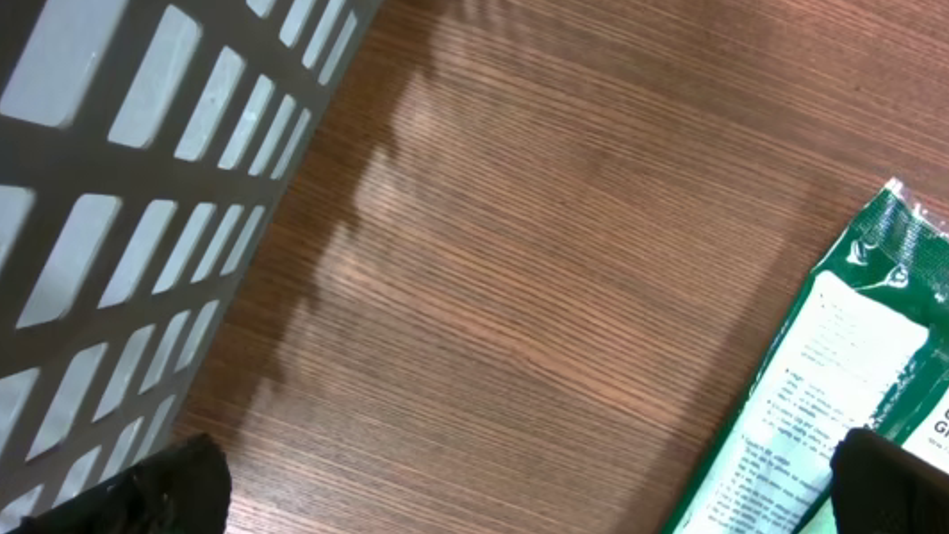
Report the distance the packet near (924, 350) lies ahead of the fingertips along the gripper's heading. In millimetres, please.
About 133 millimetres along the axis.
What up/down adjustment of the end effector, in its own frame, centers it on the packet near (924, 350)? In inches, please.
Move the gripper 2.8 inches down.
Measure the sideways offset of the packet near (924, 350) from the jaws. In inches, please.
About 6.6 inches right.
